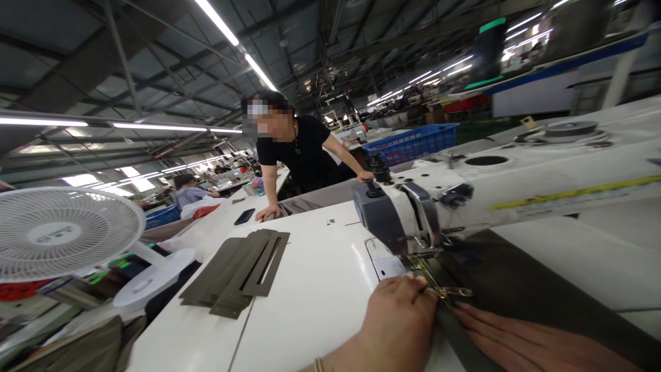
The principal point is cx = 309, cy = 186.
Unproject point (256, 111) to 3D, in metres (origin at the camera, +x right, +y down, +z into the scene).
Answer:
(-0.219, -0.409, 0.661)

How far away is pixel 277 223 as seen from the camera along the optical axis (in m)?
0.61

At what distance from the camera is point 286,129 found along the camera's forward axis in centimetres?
73.4

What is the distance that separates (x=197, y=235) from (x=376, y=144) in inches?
68.32

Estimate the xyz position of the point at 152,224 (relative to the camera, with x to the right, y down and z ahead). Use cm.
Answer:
(-225.9, 72.3, 231.2)

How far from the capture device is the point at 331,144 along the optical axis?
32.89 inches

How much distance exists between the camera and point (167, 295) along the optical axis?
46.5 cm

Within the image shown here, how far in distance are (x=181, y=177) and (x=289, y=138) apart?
6.255 ft

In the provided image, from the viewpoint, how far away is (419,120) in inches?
206.24

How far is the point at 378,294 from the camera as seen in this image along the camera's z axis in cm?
21.2

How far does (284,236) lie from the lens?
48.9 cm

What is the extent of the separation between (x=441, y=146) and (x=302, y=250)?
62.19 inches

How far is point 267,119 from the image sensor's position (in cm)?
67.8

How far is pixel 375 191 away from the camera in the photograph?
17.8 cm

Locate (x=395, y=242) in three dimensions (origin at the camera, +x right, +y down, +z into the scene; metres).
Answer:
(0.101, 0.087, 0.190)

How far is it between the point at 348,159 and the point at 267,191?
1.603ft
